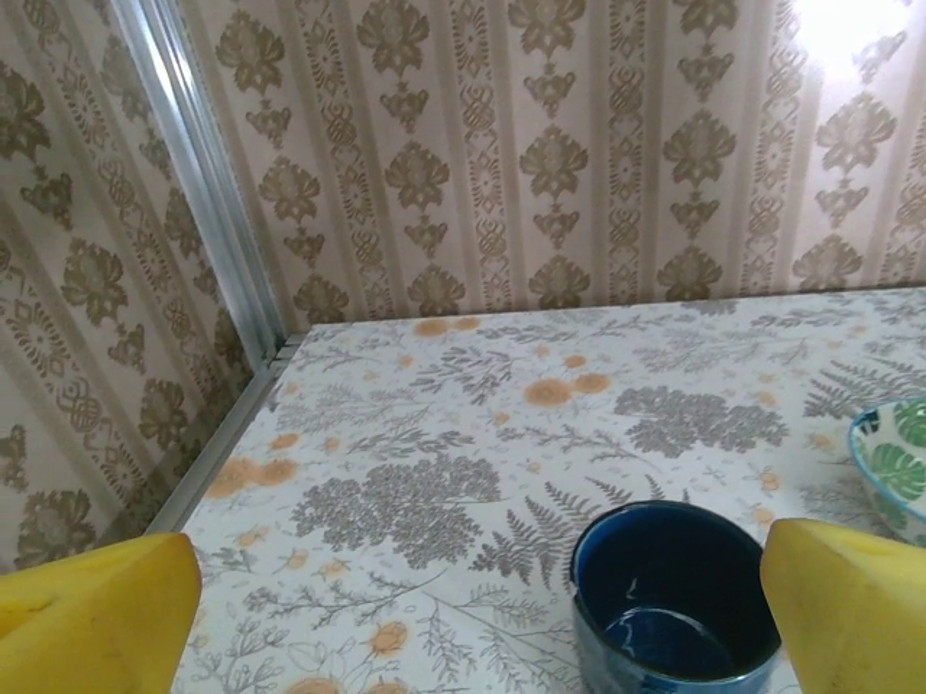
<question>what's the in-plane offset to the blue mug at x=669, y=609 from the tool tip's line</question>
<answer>Right by 10.7 centimetres; down by 18.8 centimetres.</answer>
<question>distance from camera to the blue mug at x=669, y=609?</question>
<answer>30.3 centimetres.</answer>
